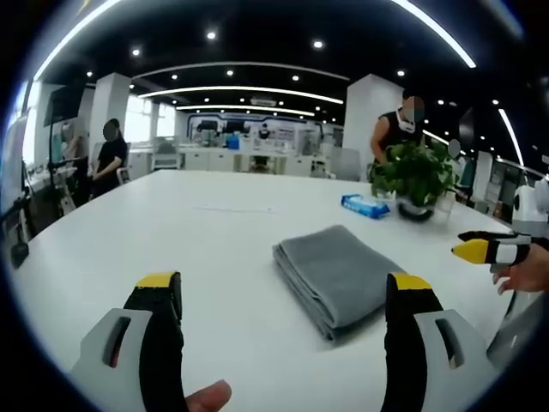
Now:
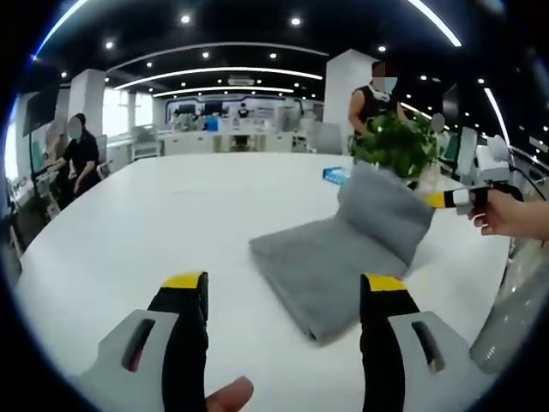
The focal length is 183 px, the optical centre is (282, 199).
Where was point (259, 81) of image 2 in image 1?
[281, 103]
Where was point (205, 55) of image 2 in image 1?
[229, 73]
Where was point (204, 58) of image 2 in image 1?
[228, 76]
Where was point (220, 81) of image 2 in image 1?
[242, 100]
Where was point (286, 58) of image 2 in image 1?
[308, 81]
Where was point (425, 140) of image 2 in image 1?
[441, 168]
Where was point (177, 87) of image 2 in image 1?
[200, 102]
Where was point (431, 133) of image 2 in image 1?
[447, 160]
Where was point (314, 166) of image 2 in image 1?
[333, 192]
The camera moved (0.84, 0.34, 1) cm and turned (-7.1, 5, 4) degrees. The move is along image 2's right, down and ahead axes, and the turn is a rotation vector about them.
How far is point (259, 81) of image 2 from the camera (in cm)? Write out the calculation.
Same point in image 1: (281, 103)
Lens distortion: too large to triangulate
Depth: about 495.8 cm
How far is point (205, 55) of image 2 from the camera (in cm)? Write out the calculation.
Same point in image 1: (229, 73)
Lens distortion: too large to triangulate
Depth: about 295.7 cm
